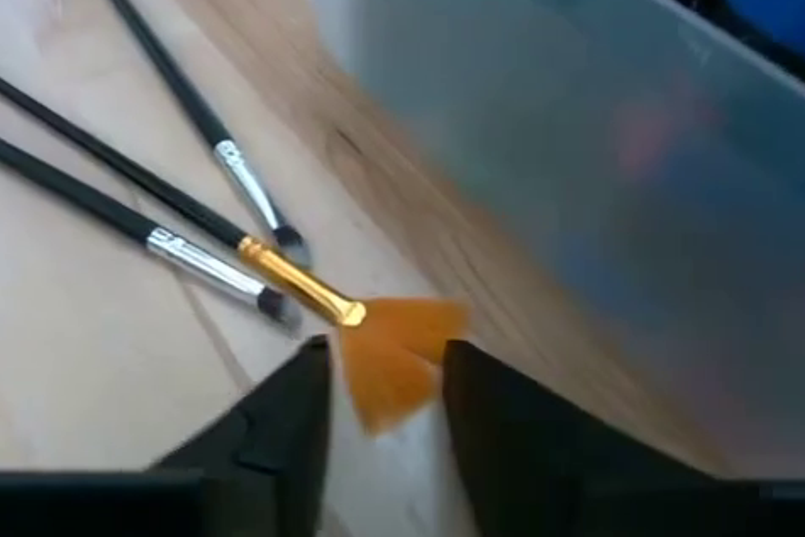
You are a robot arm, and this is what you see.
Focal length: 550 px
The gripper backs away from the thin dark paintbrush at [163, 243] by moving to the right.
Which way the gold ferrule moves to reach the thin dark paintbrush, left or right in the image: left.
